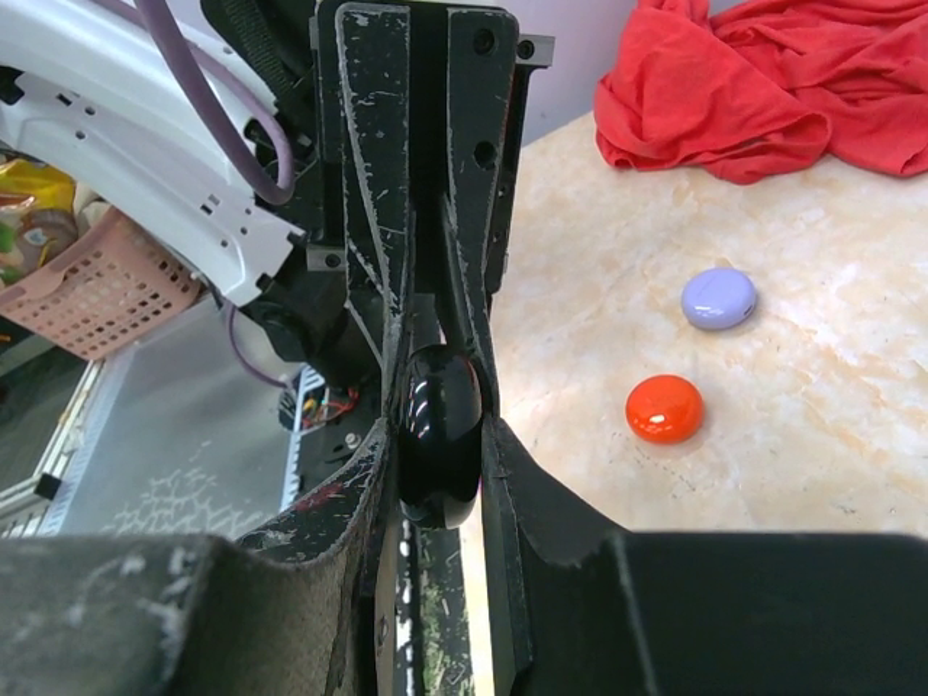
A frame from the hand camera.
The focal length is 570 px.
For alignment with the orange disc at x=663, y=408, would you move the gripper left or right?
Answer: right
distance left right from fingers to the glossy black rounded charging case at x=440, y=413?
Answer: 0.2 centimetres to the left
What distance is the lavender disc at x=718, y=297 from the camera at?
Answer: 39.5 centimetres
